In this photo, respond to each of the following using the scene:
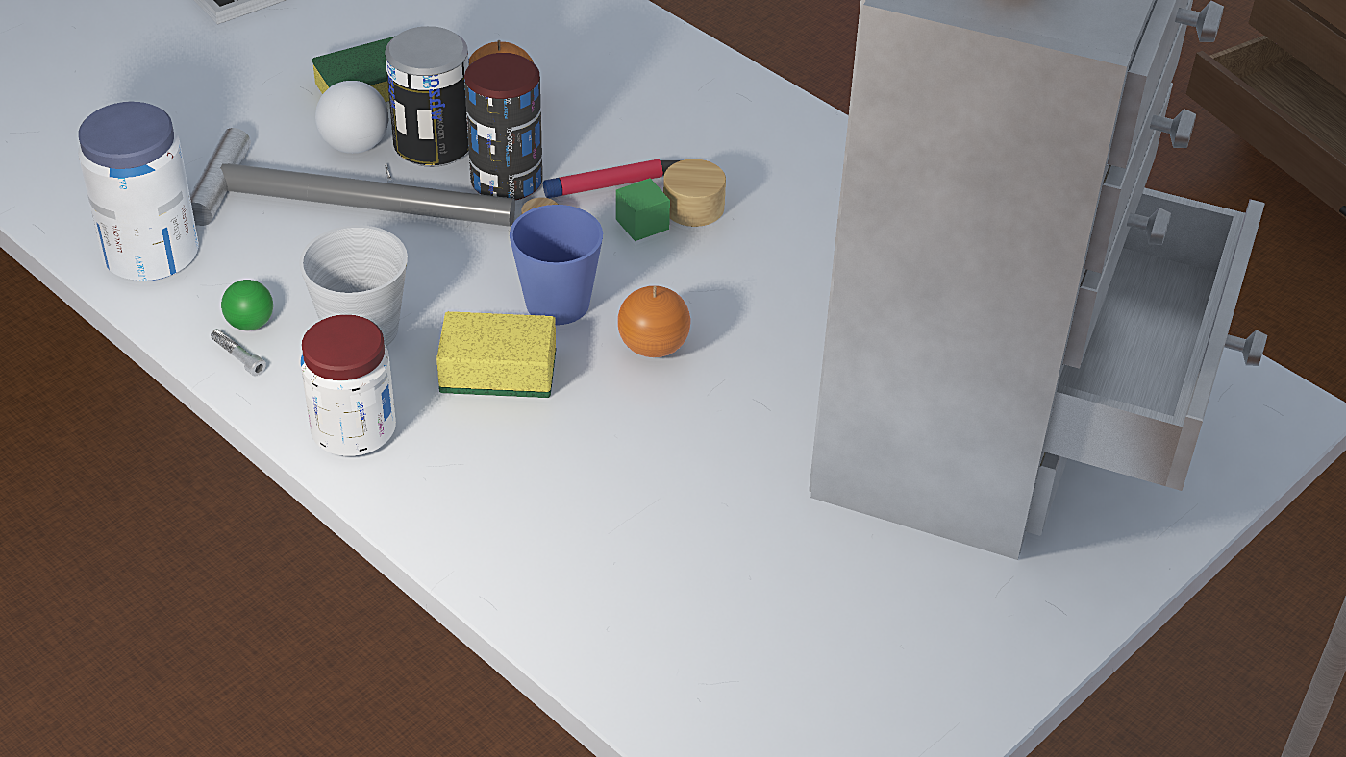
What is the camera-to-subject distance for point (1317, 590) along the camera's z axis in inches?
95.85

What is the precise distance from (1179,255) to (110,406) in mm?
1525

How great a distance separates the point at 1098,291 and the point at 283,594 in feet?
4.333

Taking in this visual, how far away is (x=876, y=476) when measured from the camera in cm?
151.5

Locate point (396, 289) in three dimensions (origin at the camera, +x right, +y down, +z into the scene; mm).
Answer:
(-225, -72, 1625)

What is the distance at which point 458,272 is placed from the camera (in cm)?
173.9

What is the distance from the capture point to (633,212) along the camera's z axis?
5.755ft

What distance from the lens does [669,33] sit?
200.7cm

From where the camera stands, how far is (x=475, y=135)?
1.766 metres

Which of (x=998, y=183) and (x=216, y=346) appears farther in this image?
(x=216, y=346)

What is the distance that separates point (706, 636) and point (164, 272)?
0.595 m

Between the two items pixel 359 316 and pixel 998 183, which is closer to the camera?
pixel 998 183

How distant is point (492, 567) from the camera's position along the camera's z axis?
150.0 centimetres

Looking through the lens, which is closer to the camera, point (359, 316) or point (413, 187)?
point (359, 316)

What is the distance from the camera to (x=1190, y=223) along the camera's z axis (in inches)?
62.35

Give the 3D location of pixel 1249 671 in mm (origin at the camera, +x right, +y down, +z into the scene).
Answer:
(676, 344, 2342)

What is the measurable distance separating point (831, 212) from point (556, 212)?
271 mm
